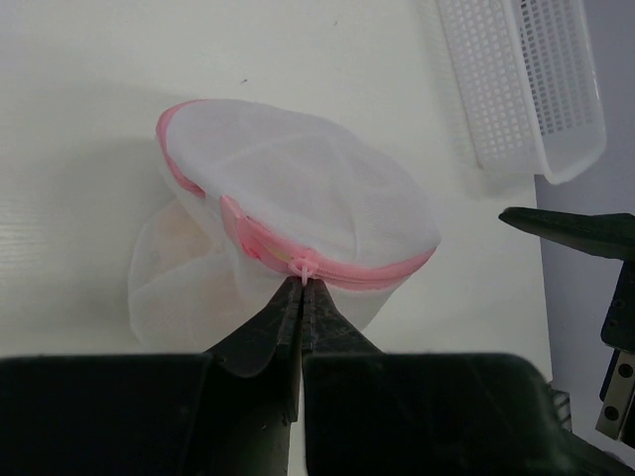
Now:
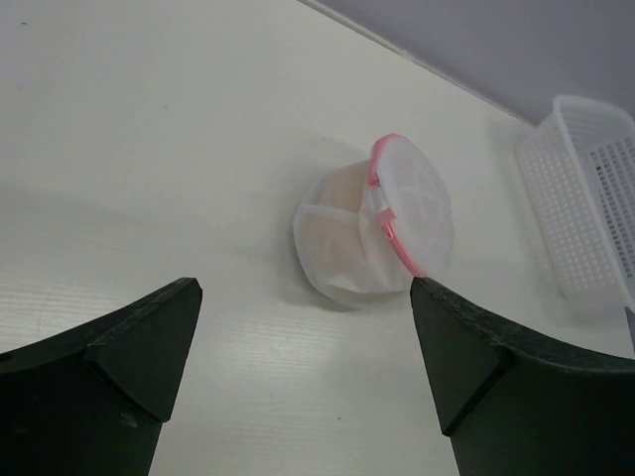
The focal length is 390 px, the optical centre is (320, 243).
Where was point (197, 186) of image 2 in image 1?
out of view
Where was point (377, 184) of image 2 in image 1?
moved
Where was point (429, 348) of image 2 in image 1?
on the gripper
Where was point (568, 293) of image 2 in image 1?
[484, 162]
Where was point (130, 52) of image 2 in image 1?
out of view
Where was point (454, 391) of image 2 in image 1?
on the gripper
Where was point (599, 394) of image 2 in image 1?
on the gripper
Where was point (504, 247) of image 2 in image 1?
[420, 117]
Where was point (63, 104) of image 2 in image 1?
out of view
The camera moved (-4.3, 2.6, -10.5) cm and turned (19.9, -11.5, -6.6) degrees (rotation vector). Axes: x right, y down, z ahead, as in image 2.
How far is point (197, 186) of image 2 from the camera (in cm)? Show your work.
In image 1: out of view, so can't triangulate
Estimated depth ≈ 38.1 cm
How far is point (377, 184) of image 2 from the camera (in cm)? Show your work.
In image 1: it moved, so can't triangulate
Estimated depth ≈ 32.6 cm
